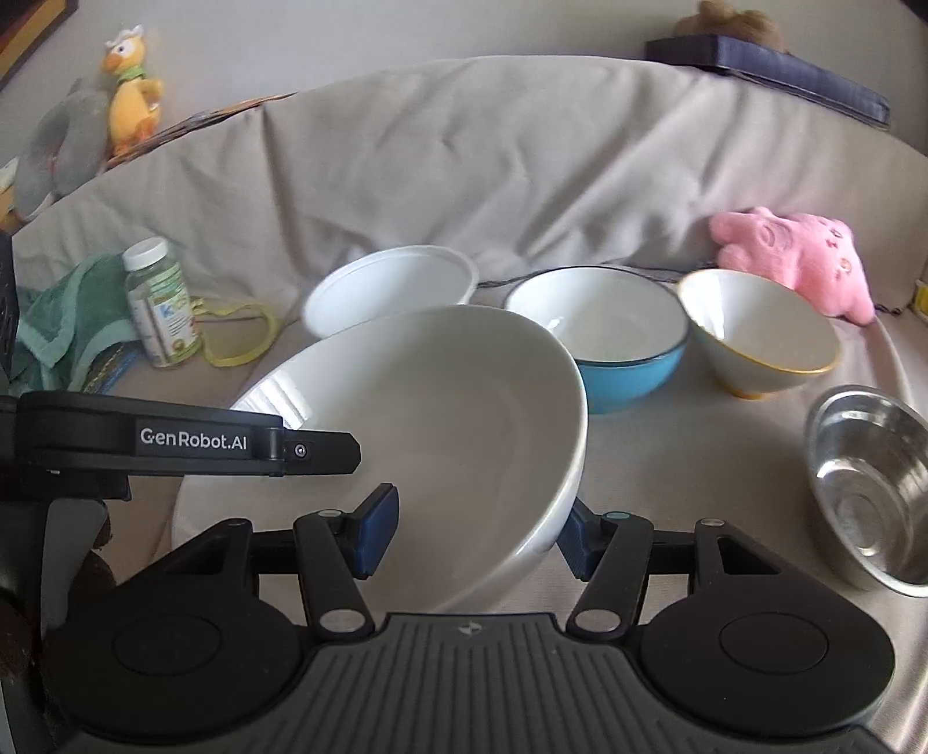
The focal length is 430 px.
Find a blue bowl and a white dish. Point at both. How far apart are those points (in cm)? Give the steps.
Blue bowl: pixel (623, 328), depth: about 35.2 cm
White dish: pixel (407, 278), depth: about 40.3 cm
Gap across the image: about 19.9 cm
Depth gap = 40.3 - 35.2 = 5.1 cm
Total distance = sqrt(gap across the image^2 + depth gap^2) = sqrt(19.9^2 + 5.1^2) = 20.5 cm
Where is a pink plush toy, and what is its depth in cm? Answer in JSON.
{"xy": [807, 252], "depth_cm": 38.7}
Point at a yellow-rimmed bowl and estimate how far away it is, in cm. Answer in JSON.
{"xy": [765, 341], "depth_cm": 35.3}
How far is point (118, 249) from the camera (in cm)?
50.7
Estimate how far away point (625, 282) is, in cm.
35.0
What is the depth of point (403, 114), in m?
0.42
